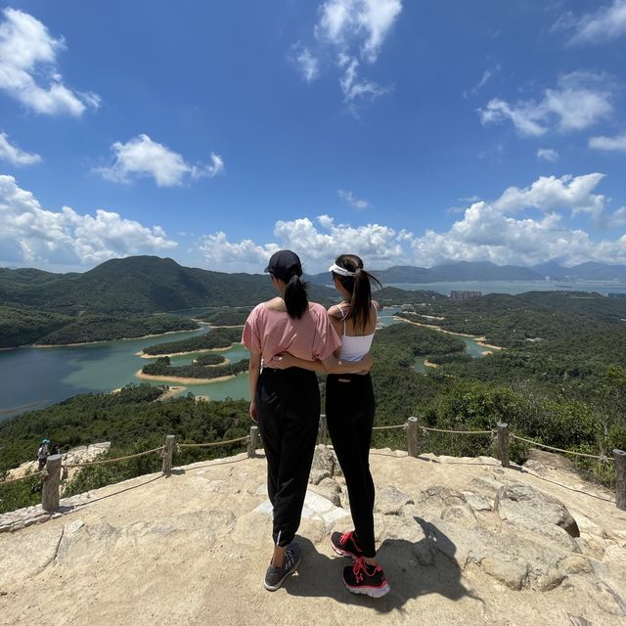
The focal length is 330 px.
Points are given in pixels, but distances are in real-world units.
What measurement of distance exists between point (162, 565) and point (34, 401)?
42523mm

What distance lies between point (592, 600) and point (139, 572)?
264cm

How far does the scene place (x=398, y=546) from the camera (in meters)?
2.17

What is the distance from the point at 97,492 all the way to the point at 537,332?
79.6 meters

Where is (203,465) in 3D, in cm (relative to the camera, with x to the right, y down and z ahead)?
(-148, 206, 446)

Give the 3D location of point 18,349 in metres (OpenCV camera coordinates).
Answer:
(-48.50, 6.03, 54.12)

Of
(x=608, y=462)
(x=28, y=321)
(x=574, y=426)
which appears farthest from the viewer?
(x=28, y=321)

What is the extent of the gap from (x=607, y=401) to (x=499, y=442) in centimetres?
1044

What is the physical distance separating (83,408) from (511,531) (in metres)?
35.3

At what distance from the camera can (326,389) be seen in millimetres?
1611

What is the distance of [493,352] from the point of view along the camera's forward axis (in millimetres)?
52094

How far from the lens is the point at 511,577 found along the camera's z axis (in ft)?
6.33

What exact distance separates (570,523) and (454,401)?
7588 millimetres

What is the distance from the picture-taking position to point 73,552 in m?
2.32

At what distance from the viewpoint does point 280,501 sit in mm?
1688

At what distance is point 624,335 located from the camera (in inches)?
1805

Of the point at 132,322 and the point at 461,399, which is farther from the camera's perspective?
the point at 132,322

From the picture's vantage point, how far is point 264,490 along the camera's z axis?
133 inches

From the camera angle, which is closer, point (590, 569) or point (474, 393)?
point (590, 569)

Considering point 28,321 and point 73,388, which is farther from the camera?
point 28,321

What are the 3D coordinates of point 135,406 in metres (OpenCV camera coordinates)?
(-15.53, 8.17, 28.78)

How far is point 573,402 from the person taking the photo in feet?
31.7

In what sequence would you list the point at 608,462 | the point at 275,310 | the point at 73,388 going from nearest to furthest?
1. the point at 275,310
2. the point at 608,462
3. the point at 73,388
